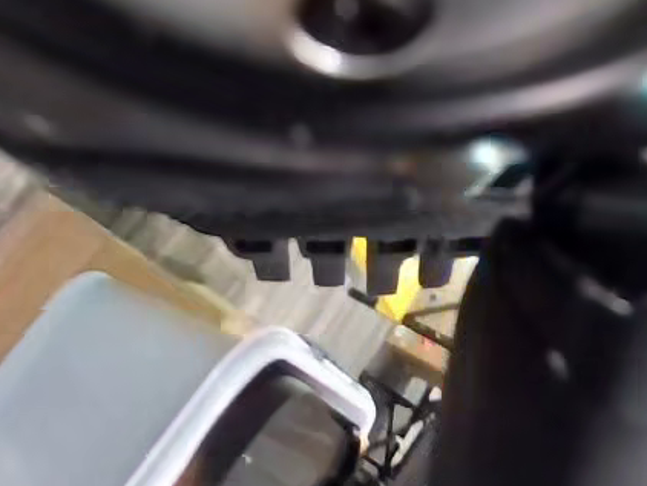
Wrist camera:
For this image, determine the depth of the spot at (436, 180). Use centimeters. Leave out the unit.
5.4
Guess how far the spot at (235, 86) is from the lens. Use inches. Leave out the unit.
2.0
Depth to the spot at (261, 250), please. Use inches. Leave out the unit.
4.2
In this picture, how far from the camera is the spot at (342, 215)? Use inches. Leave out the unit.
2.7
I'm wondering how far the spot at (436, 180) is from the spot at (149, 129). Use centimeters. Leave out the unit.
3.2
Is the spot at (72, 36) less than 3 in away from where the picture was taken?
yes
